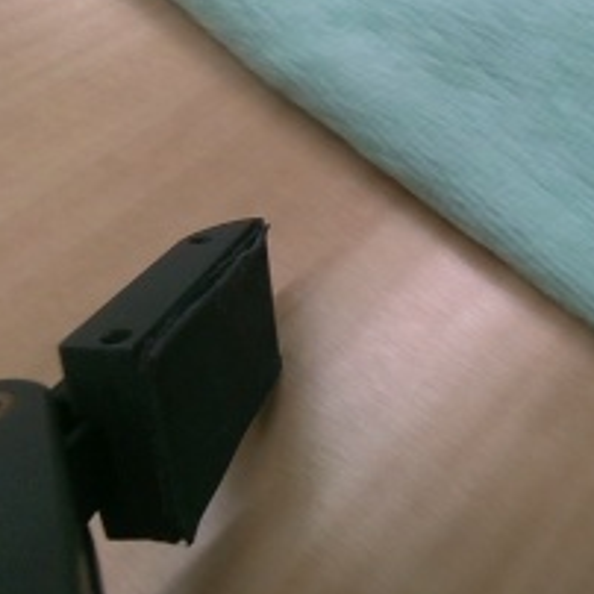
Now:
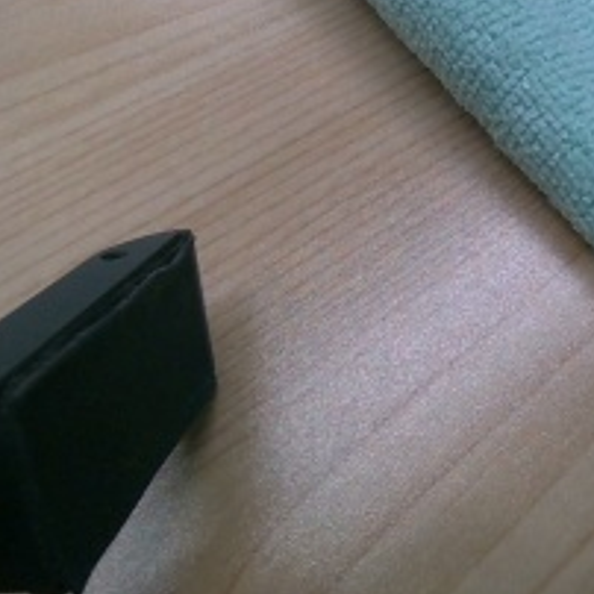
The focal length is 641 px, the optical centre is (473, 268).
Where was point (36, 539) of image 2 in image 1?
on the gripper
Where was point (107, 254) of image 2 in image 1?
on the gripper
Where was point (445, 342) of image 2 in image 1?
hidden
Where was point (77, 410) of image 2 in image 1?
on the gripper
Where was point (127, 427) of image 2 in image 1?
on the gripper
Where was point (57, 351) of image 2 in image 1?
on the gripper
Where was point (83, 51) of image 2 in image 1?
out of view
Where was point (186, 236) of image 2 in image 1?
on the gripper
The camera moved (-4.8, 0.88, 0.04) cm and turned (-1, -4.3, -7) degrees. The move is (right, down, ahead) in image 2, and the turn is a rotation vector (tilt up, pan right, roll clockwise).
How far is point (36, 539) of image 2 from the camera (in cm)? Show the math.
Match in image 1: it moves with the camera, so can't triangulate
Depth ≈ 5.7 cm
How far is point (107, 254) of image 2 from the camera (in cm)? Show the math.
Match in image 1: it moves with the camera, so can't triangulate
Depth ≈ 7.7 cm
